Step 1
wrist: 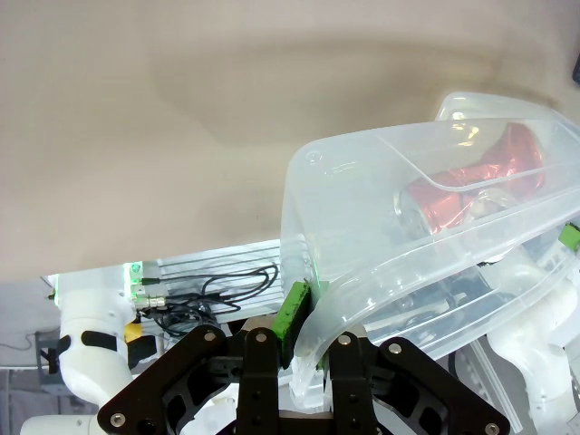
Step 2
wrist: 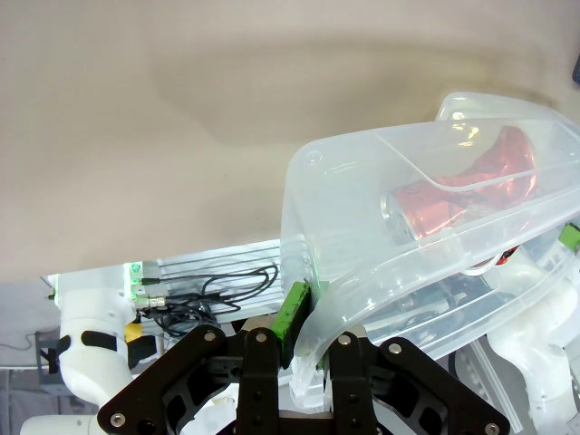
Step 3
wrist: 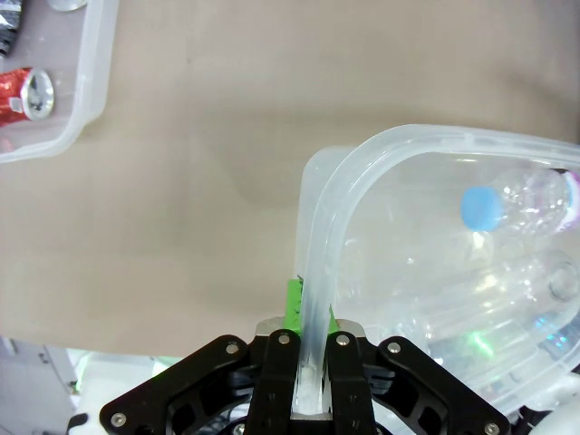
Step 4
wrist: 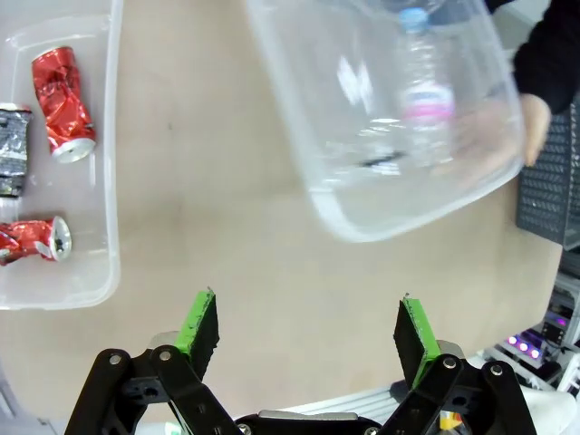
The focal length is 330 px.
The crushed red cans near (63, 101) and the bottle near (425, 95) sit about 454 millimeters from each other.
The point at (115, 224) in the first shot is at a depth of 316 millimeters.
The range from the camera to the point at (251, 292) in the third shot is 359 millimeters.
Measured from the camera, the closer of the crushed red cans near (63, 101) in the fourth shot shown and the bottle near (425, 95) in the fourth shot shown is the crushed red cans.
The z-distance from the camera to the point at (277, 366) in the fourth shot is 453 millimeters.
